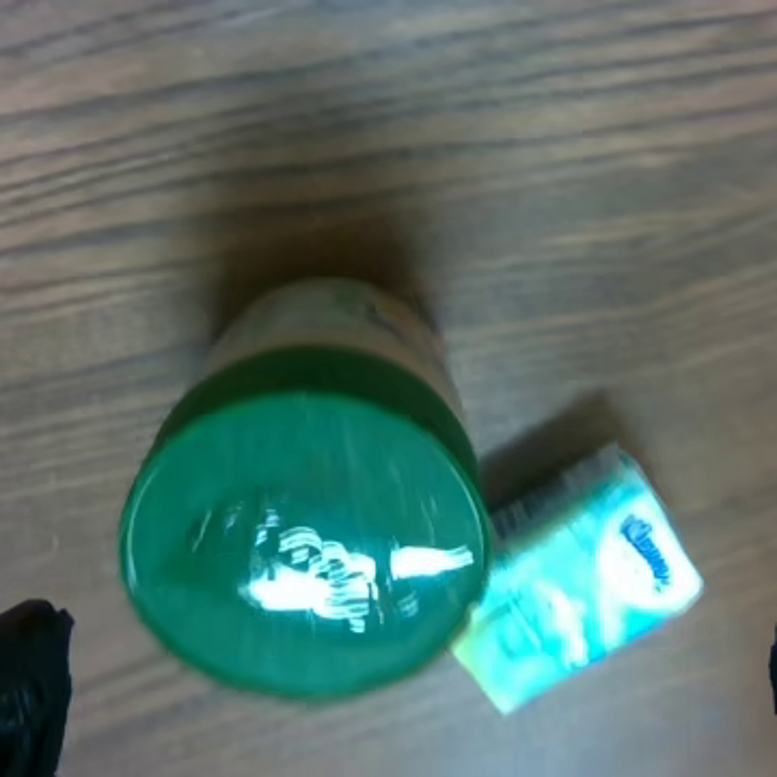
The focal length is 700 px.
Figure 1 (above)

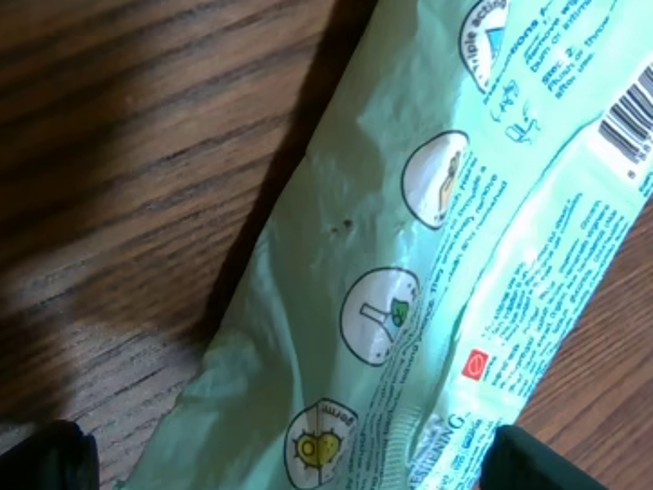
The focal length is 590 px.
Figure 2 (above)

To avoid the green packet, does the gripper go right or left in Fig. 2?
left
